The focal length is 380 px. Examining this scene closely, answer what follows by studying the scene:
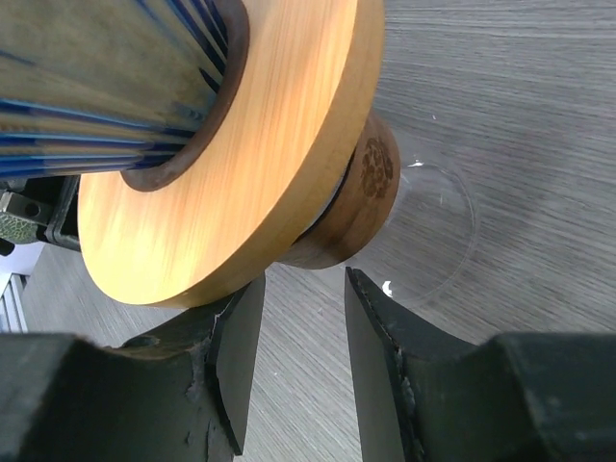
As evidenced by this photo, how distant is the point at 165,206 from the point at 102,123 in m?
0.025

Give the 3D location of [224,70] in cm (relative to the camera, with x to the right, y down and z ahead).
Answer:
(-2.2, -4.1, 9.5)

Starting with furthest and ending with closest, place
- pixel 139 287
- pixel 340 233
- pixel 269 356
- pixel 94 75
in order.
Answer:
pixel 269 356, pixel 340 233, pixel 139 287, pixel 94 75

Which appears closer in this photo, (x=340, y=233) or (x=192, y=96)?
(x=192, y=96)

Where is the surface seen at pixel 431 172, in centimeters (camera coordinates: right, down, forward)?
(6.9, -3.3, 21.1)

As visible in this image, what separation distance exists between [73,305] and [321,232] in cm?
46.6

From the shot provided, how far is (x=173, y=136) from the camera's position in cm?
9.6

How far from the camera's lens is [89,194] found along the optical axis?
5.11 inches

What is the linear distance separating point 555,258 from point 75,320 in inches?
19.47

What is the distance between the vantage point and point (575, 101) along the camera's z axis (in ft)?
0.575

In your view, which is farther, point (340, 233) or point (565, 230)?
point (565, 230)

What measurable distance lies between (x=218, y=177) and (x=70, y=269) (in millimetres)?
513

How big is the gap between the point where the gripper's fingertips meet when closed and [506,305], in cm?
9.7

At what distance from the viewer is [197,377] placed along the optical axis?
2.55 inches

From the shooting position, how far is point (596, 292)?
153 millimetres

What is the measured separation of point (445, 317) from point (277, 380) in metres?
0.116

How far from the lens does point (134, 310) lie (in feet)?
1.220

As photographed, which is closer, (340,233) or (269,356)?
(340,233)

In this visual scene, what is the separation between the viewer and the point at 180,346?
0.071 metres

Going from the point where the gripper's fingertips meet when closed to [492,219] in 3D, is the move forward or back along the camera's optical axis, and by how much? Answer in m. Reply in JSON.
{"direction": "forward", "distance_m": 0.036}

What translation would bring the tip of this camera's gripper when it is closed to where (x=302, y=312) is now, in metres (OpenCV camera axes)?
(-0.002, 0.035, 0.093)

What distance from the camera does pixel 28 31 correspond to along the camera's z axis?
0.061 metres

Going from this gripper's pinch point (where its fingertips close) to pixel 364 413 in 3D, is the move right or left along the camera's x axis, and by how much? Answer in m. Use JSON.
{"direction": "right", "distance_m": 0.017}

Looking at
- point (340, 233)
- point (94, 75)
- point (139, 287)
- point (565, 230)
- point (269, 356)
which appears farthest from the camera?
point (269, 356)

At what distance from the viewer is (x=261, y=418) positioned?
0.792ft

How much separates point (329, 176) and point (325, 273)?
0.541 ft

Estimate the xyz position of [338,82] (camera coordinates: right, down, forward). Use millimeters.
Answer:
(5, -28, 71)
